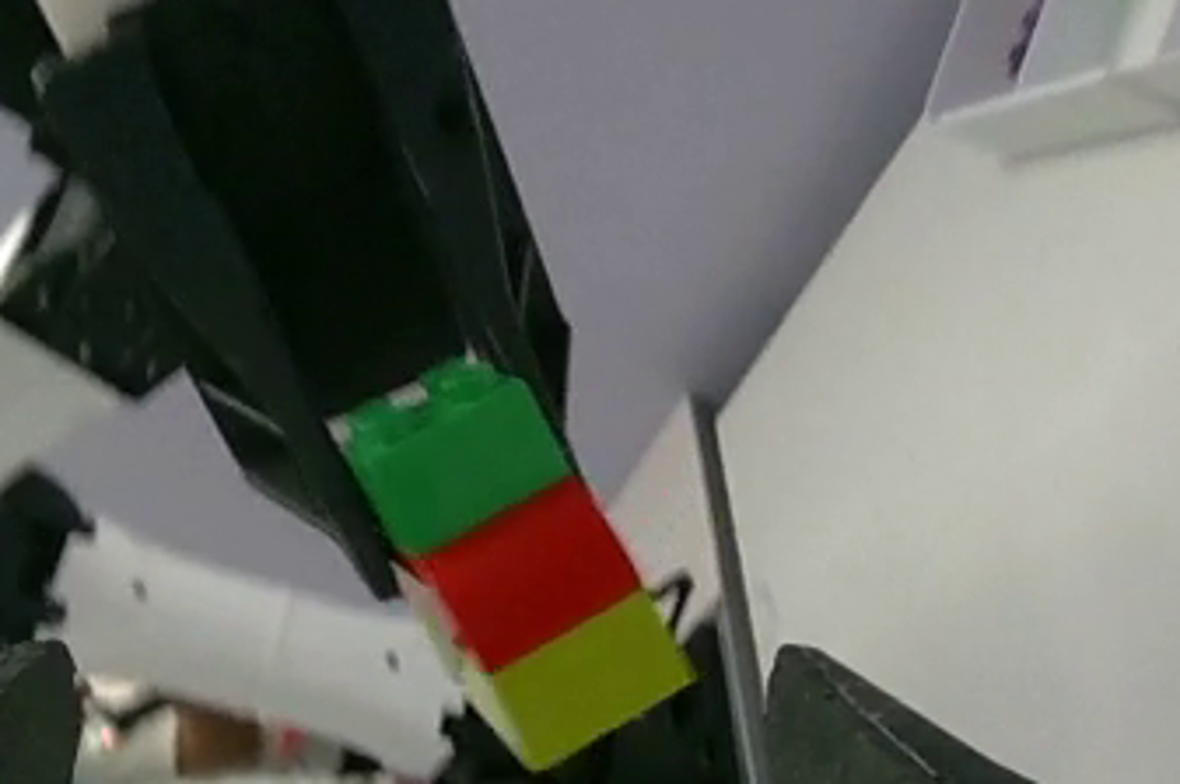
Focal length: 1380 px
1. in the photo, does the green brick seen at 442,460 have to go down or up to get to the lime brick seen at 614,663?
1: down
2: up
1
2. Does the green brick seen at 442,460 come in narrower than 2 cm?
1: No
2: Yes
1
